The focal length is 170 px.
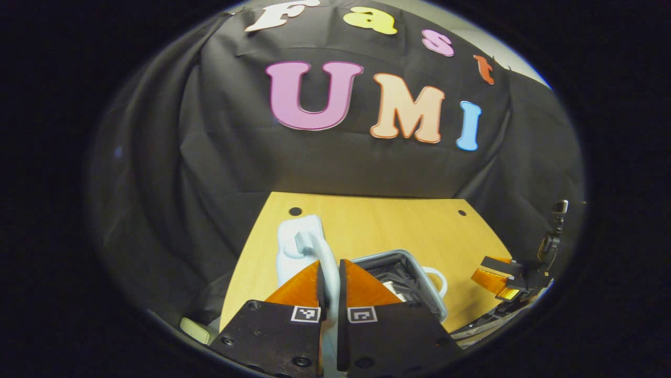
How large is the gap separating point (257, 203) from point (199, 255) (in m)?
0.468

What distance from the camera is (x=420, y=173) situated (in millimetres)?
716

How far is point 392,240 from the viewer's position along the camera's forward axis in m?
0.547

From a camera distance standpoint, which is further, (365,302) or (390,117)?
(390,117)

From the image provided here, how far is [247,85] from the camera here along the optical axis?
41.6cm

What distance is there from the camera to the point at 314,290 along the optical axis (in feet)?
0.288

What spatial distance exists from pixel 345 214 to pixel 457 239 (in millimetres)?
500

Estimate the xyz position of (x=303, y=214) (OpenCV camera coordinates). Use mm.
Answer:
(-125, 98, 642)

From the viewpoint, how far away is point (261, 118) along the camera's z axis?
0.512 meters

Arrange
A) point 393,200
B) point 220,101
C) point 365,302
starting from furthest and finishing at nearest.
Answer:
point 393,200 > point 220,101 > point 365,302

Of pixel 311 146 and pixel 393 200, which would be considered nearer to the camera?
pixel 311 146

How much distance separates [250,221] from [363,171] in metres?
0.657

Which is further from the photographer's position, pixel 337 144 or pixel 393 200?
pixel 393 200

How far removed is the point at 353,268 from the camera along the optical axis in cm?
11.9

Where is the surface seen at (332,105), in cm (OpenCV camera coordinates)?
(-0.9, -32.8, 49.3)

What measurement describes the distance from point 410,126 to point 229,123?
70.3 cm

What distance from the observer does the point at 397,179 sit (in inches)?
28.76

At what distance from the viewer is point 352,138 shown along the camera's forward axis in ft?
1.934

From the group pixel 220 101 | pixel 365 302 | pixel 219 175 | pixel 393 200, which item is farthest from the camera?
pixel 393 200

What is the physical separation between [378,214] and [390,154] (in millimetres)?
286

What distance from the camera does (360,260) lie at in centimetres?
39.6

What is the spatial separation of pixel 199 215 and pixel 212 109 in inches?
21.42

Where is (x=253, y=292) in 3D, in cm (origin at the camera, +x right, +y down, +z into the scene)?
(-21.5, 30.0, 32.8)
